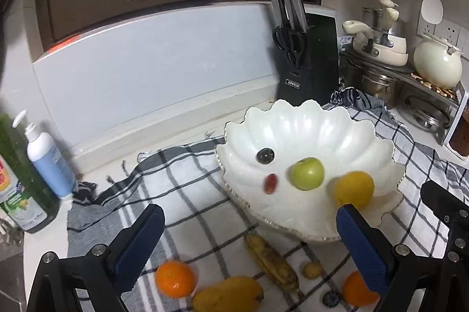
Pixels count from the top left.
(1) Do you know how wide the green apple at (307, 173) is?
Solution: around 5.3 cm
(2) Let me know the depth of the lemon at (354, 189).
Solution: around 25.6 cm
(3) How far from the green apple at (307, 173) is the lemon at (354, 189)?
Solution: around 7.4 cm
